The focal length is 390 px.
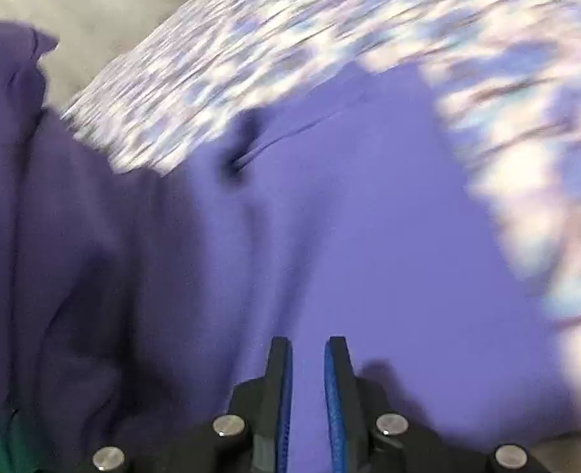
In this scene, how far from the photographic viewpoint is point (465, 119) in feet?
0.696

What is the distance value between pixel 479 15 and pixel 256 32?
332 millimetres

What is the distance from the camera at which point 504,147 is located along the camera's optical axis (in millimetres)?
184

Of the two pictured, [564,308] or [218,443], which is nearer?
[218,443]

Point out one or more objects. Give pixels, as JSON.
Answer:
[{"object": "garment", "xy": [369, 222]}]

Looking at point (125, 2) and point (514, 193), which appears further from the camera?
point (125, 2)

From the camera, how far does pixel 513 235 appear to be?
152 mm

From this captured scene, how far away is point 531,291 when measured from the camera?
0.128m

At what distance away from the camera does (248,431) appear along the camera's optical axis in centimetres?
7.8

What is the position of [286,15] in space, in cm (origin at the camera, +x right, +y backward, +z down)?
(-0.8, -47.9, -30.5)

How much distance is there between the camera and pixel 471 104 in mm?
216

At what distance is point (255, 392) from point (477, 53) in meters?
0.270

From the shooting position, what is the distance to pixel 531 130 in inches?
7.01

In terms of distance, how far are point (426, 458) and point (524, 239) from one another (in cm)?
11.9

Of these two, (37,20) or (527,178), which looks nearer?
(527,178)

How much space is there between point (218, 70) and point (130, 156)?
0.180 m

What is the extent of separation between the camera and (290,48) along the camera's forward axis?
417 mm

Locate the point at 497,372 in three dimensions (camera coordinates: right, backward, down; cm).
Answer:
(7.2, -11.6, 4.7)
